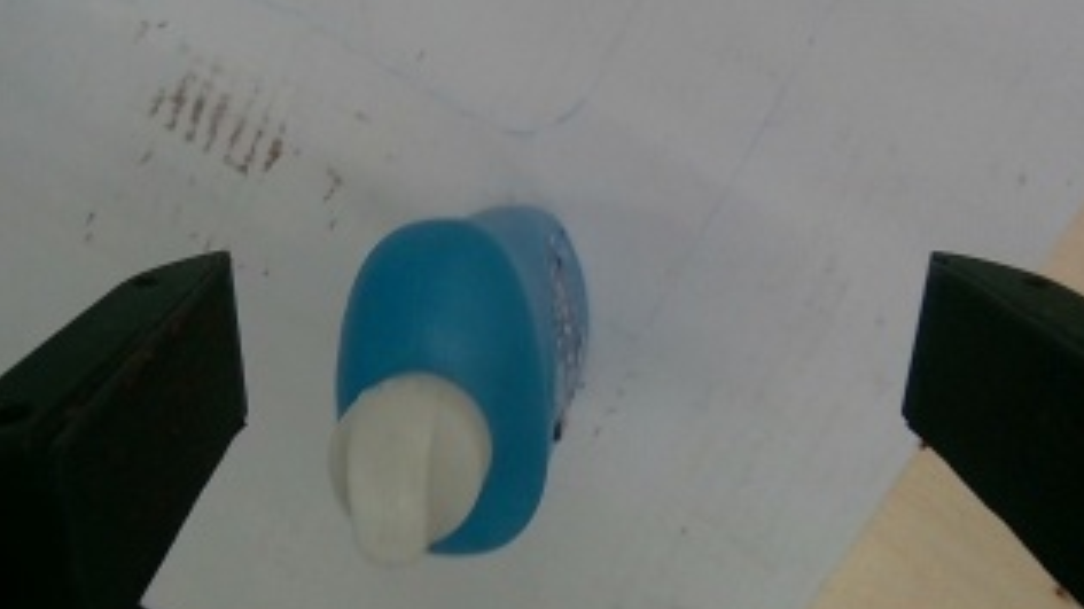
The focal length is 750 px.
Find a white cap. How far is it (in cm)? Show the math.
Pixel: (414, 438)
Edge pixels: (378, 383), (445, 535)
Span in the image = √((445 − 378)² + (535 − 383)²) = 166 px
Real span ≈ 3.3 cm
Distance = focal length × real span / span in the image = 750 × 3.3 / 166 = 14.9 cm
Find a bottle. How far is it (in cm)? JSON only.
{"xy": [462, 335], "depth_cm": 17.0}
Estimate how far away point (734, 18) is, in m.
0.316
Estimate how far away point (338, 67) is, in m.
0.347
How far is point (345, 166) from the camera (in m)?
0.349
